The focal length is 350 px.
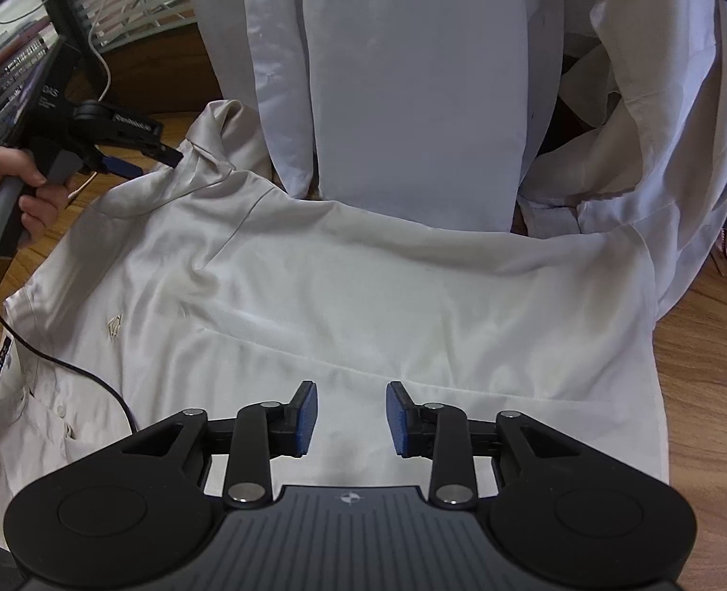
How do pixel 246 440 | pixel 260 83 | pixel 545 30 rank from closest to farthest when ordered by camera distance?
pixel 246 440, pixel 545 30, pixel 260 83

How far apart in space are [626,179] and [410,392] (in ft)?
0.71

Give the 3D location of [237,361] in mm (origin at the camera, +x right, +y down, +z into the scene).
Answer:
(-91, 48, 245)

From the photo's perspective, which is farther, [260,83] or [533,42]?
[260,83]

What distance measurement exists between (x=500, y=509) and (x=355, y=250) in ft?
0.76

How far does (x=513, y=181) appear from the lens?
0.706 feet

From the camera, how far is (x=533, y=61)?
193mm

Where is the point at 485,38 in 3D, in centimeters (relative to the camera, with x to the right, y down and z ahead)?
(6.5, -13.5, 14.2)

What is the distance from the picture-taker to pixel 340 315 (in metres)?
0.25

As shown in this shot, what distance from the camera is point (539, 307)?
23.3cm

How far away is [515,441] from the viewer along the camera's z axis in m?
0.07

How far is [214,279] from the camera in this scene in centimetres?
27.4

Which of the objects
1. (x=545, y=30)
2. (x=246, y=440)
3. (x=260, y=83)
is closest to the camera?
(x=246, y=440)

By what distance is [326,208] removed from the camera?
0.27 m

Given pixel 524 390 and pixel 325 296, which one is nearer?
pixel 524 390

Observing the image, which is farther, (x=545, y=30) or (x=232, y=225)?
(x=232, y=225)

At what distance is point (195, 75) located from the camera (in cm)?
35.8

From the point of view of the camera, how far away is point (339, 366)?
0.23 metres

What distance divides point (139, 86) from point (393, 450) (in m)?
0.59

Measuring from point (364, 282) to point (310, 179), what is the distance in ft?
0.33

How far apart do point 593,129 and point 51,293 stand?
1.742 ft

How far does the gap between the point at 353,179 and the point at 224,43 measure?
0.19 meters

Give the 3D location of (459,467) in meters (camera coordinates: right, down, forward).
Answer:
(0.019, 0.034, 0.063)
